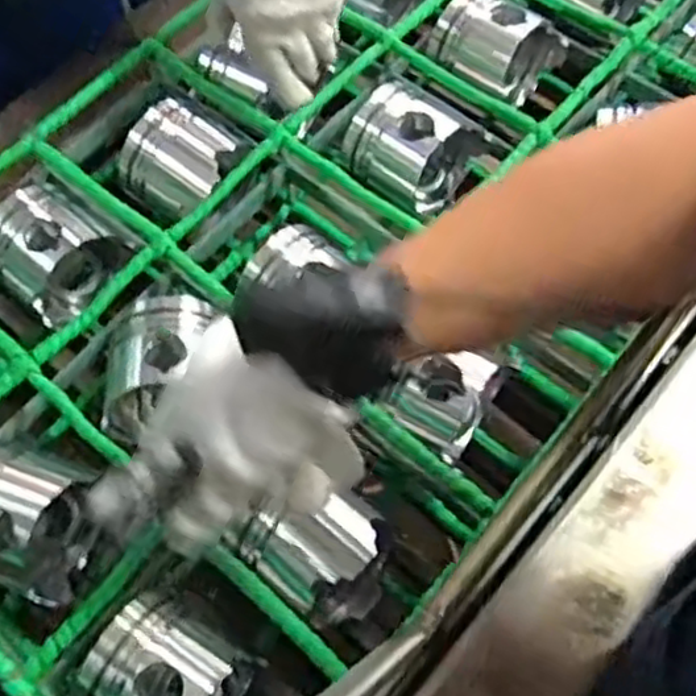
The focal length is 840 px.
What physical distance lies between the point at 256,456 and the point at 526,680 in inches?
10.60

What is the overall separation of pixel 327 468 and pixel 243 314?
0.147m

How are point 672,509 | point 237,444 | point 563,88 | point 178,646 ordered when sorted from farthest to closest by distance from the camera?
point 563,88
point 672,509
point 178,646
point 237,444

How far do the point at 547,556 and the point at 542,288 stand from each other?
0.932 ft

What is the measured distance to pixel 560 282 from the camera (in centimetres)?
33.8

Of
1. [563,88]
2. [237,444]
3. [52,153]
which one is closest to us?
[237,444]

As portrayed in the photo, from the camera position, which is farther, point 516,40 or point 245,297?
point 516,40

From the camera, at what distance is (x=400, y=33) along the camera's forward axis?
2.357ft

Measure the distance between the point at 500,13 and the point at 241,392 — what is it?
48.4cm

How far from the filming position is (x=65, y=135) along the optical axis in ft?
2.387

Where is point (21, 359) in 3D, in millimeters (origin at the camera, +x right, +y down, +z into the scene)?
(-225, 8, 575)

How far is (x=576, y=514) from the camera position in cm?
58.0

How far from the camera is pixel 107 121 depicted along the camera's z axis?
73.7 cm

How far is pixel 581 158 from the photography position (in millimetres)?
354

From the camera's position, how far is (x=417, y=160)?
0.670 m

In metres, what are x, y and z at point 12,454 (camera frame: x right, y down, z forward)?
(-0.234, 0.074, 0.583)

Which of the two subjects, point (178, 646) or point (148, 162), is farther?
point (148, 162)

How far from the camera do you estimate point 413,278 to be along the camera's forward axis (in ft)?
1.138

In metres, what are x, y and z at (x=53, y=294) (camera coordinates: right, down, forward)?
(-0.240, -0.044, 0.677)

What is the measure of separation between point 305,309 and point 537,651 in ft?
1.089

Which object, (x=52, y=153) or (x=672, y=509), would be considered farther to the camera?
(x=52, y=153)

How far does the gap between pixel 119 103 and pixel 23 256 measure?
0.177m

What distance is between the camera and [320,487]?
44.6 cm
